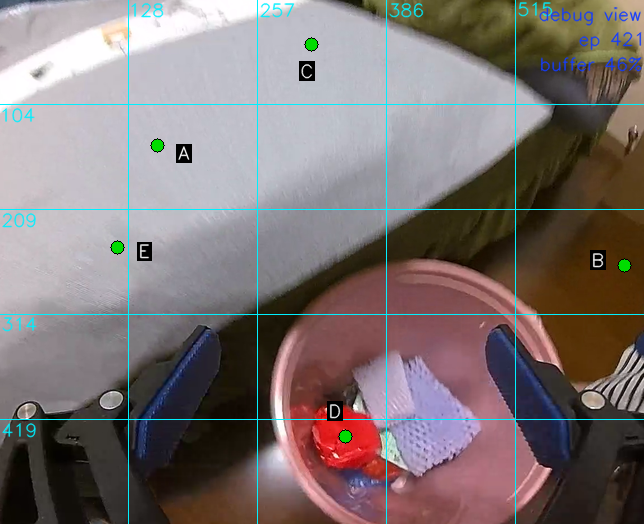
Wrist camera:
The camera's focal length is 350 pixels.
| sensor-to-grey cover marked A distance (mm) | 253 |
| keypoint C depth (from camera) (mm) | 387 |
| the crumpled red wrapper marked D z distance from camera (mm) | 355 |
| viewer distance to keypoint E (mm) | 195 |
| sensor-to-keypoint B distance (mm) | 660 |
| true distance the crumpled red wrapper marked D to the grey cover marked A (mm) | 347 |
